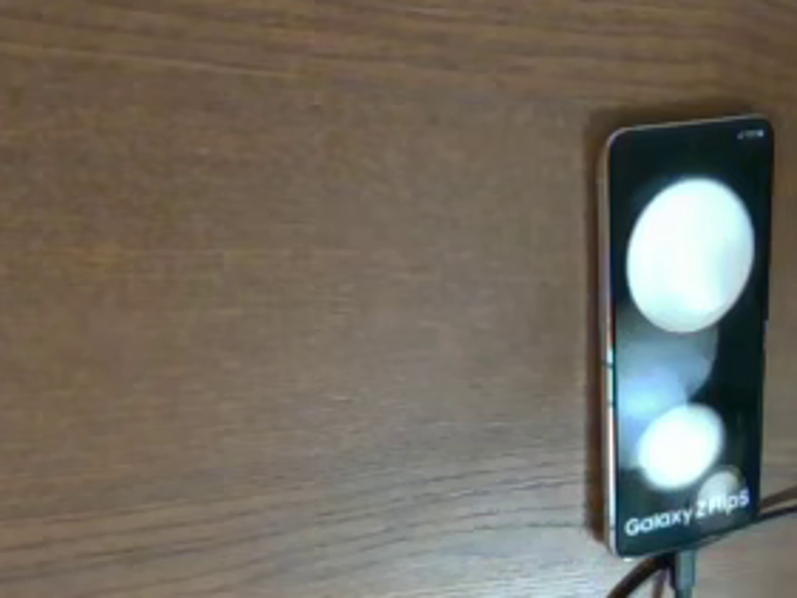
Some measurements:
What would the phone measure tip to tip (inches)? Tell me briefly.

6.5 inches end to end.

